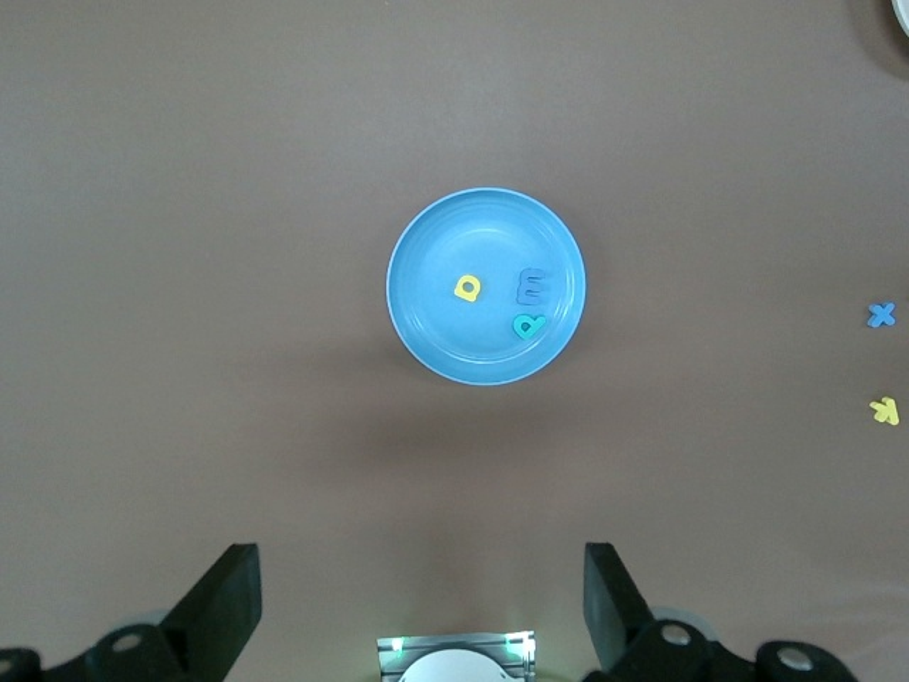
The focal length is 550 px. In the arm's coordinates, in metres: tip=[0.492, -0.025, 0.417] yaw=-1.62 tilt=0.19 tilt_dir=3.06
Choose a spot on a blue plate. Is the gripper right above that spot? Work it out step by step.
Blue plate: pixel (487, 283)
Going straight down, the gripper lands at: (450, 297)
Error right in the image ≈ 0.038 m
Error up in the image ≈ 0.012 m
Image right, in the arm's axes = (cos(yaw), sin(yaw)) = (cos(-1.62), sin(-1.62)) = (-0.049, -0.999)
Image up, in the arm's axes = (-sin(yaw), cos(yaw)) = (0.999, -0.049)
Move = error right × image right + error up × image up = 0.038 × (-0.049, -0.999) + 0.012 × (0.999, -0.049) = (0.010, -0.039) m
New position = tip + move = (0.492, -0.025) + (0.010, -0.039) = (0.502, -0.064) m
Distance to move = √(0.010² + (-0.039)²) = 0.040 m
Lined up (within 0.02 m)? 0.040 ≥ 0.02, so no
